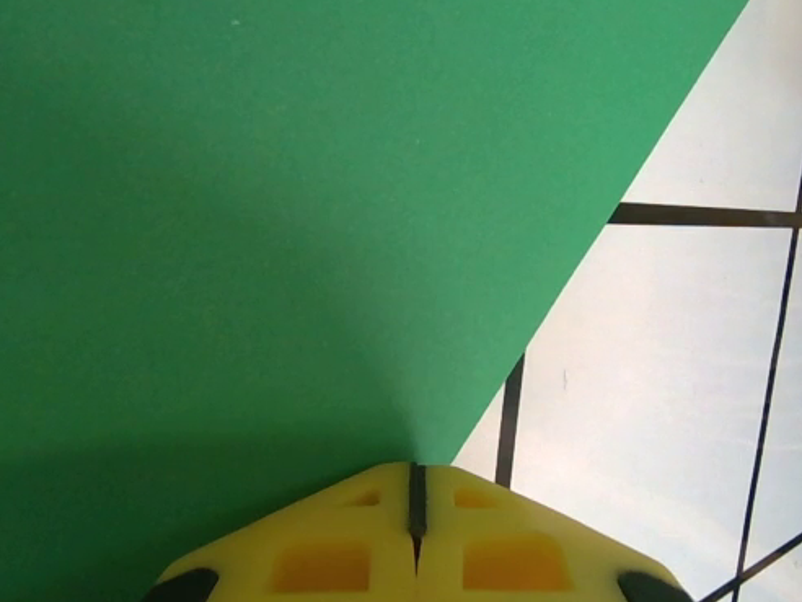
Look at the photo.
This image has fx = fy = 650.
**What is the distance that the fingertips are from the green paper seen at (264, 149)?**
From the fingertips, the distance to the green paper seen at (264, 149) comes to 5.4 centimeters.

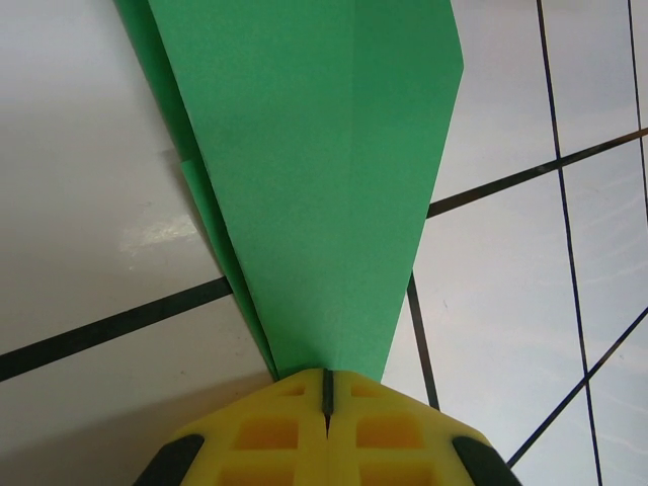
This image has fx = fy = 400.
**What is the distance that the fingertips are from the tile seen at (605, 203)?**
From the fingertips, the distance to the tile seen at (605, 203) comes to 18.0 centimeters.

